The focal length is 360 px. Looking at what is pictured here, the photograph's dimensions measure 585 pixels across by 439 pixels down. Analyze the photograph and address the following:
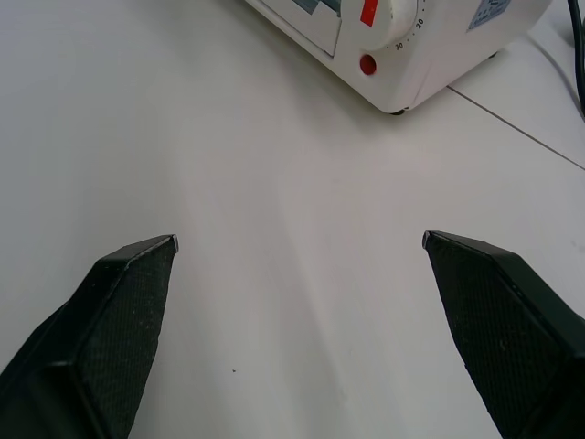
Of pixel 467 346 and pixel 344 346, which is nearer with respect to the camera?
pixel 467 346

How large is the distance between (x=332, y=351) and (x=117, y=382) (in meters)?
0.12

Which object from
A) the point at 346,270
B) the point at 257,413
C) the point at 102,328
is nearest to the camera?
the point at 102,328

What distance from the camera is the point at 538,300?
2.45 inches

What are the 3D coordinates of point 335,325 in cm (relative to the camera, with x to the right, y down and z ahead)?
(2.3, 5.2, 17.3)

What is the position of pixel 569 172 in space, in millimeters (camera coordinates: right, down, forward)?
(195, -31, 247)

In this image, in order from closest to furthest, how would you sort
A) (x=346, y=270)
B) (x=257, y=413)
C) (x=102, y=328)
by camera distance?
(x=102, y=328) → (x=257, y=413) → (x=346, y=270)

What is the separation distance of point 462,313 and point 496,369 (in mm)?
15

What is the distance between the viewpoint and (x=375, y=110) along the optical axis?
260 millimetres

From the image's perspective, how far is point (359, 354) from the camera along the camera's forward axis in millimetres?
165

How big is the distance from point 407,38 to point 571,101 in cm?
19.2

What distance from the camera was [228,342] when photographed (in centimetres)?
16.6

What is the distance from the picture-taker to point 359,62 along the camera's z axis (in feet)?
0.72

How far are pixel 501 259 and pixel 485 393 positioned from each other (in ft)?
0.09

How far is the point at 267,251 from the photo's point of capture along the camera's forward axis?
0.19 meters

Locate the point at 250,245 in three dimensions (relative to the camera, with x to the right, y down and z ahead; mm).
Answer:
(-19, 15, 195)

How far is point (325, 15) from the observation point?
0.728 feet

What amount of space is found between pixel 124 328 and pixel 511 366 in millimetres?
72

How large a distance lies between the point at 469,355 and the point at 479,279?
0.057ft

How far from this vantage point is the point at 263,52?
0.928 feet

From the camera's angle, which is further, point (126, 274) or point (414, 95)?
point (414, 95)

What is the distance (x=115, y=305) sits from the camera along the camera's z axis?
0.07 meters

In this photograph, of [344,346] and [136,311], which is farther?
[344,346]
